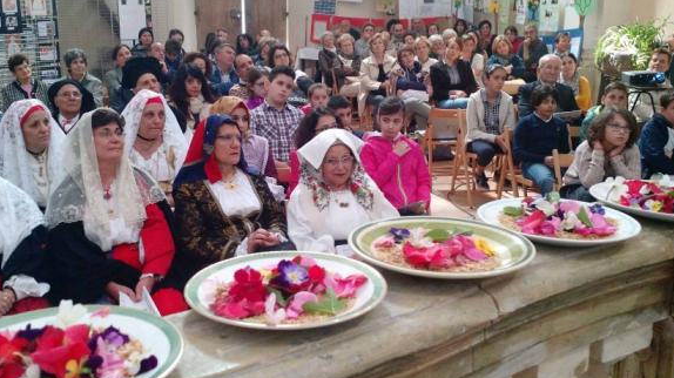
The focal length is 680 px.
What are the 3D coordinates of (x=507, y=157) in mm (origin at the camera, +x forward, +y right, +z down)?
(5915, 1474, -269)

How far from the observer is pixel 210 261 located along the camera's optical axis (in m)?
2.91

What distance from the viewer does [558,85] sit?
6919 millimetres

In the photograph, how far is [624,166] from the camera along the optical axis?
4121mm

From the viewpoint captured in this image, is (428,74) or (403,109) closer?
(403,109)

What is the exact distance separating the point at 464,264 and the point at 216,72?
6.31 metres

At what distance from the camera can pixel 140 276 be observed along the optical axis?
2.76m

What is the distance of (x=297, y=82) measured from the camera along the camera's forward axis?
24.1 ft

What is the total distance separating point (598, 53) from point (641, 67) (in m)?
0.73

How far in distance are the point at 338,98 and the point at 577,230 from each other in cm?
325

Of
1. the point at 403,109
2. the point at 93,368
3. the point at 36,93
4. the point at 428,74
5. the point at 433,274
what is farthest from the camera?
the point at 428,74

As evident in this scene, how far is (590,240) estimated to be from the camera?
63.6 inches

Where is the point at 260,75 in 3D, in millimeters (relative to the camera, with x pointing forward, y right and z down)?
(5545, -632, -930)

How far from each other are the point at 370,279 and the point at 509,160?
4639 millimetres

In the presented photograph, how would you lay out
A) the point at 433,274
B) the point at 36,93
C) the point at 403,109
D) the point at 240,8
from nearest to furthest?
the point at 433,274 → the point at 403,109 → the point at 36,93 → the point at 240,8

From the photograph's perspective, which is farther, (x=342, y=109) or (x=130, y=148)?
(x=342, y=109)

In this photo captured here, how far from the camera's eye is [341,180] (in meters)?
3.06

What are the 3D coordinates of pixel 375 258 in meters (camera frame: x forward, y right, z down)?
(1.52, 0.09, 0.16)

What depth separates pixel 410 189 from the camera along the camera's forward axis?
4.06m

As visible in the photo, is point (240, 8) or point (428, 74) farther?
point (240, 8)

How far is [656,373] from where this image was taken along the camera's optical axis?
5.90ft

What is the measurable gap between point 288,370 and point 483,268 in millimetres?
540

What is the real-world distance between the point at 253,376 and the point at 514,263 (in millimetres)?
653
